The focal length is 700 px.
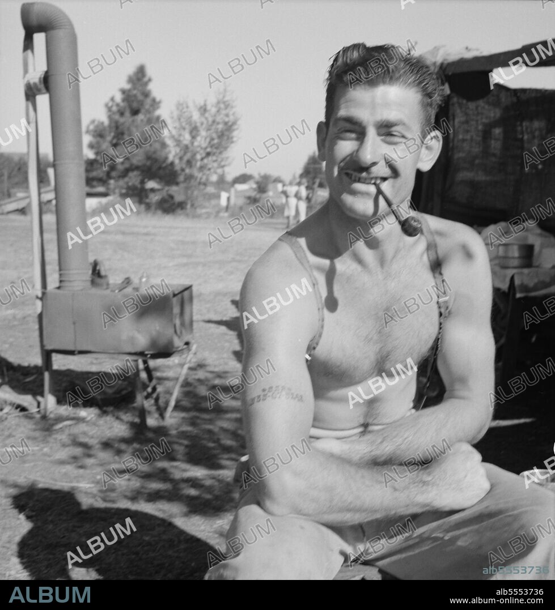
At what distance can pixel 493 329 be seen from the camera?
6.03 meters

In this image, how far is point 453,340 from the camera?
205 centimetres

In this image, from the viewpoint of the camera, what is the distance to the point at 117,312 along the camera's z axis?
5141mm

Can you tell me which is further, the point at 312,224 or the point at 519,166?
the point at 519,166

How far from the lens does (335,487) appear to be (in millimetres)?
1708

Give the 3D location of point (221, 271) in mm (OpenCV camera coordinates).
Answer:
(-1176, -713, 14750)

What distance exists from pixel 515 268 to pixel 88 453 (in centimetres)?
366

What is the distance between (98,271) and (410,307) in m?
3.86

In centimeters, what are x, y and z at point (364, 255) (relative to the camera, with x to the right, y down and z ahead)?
(25, -14, 203)

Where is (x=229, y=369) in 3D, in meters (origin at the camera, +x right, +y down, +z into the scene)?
(-0.49, 0.66, 7.21)

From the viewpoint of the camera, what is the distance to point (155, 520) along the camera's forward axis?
3.99m

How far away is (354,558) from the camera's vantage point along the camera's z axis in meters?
1.91

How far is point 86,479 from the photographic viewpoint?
456cm

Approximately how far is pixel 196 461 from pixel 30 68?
11.1 ft

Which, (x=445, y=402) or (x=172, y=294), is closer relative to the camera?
(x=445, y=402)

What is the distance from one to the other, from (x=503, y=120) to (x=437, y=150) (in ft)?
14.8

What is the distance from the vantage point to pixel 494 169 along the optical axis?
20.8ft

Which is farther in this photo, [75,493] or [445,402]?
[75,493]

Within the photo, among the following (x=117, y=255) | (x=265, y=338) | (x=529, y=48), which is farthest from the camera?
(x=117, y=255)

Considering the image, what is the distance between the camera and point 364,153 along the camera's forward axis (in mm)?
1868

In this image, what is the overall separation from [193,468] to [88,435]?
42.0 inches

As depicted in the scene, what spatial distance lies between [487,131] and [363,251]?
471 centimetres

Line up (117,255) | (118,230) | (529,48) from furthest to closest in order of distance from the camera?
(118,230) → (117,255) → (529,48)
